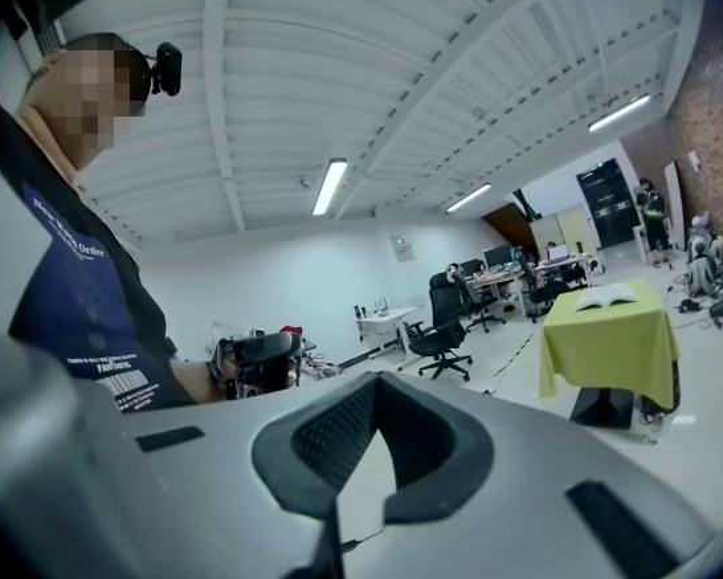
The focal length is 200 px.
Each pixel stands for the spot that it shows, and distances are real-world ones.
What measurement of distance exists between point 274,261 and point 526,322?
415.1 centimetres

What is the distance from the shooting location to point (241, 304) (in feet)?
9.86

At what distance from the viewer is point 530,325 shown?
233.1 centimetres

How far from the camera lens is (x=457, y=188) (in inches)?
153.45

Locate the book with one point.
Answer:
(611, 298)

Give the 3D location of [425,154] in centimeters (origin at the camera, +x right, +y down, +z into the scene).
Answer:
(94.5, -204.1, 257.2)

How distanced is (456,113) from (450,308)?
7.723ft

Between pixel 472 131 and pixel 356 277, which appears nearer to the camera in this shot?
pixel 472 131

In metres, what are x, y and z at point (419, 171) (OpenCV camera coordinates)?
(0.973, -2.037, 3.057)

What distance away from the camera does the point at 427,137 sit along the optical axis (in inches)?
85.58

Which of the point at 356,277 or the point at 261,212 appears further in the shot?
the point at 356,277

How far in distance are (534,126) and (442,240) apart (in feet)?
10.13

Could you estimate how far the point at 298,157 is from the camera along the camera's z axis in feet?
6.86

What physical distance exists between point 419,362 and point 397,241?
249.5 cm

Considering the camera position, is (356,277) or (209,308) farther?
(356,277)

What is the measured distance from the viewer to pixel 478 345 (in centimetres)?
251.1

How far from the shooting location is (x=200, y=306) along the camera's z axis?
109.50 inches

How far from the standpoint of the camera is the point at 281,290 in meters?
3.24
